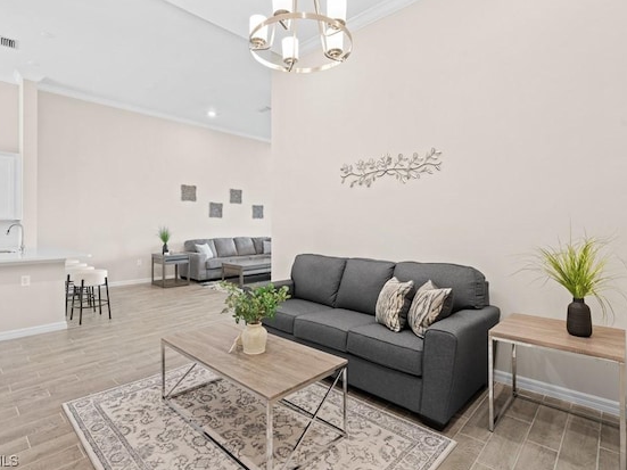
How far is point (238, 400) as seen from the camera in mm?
2549

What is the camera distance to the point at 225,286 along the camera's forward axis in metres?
2.11

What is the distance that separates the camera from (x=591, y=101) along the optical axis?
2.50m

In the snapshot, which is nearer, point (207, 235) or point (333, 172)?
point (333, 172)

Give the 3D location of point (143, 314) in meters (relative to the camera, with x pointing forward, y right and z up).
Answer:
(4.73, -2.31, -1.08)

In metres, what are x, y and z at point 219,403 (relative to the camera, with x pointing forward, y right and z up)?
(2.50, -0.68, -1.20)

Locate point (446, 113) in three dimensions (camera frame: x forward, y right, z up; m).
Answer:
(3.14, 1.18, 1.08)

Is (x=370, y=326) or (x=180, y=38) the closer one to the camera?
(x=370, y=326)

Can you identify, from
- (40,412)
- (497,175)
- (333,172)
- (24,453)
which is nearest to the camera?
(24,453)

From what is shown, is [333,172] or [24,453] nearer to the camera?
[24,453]

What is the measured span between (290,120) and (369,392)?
3.31 metres

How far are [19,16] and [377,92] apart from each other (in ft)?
12.9

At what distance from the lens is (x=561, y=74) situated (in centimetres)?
260

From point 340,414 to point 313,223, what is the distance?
2.32 meters

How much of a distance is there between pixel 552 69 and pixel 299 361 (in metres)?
2.75

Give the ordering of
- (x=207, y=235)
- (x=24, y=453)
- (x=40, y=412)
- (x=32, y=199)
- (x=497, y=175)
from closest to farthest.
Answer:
(x=24, y=453) < (x=40, y=412) < (x=497, y=175) < (x=32, y=199) < (x=207, y=235)

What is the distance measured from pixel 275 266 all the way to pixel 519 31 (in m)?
3.53

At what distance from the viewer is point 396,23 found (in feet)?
11.3

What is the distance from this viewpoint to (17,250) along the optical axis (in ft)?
15.2

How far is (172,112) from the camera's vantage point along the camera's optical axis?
22.9ft

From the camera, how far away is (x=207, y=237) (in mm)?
8067

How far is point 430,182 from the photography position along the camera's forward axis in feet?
10.7

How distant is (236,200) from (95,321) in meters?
4.74
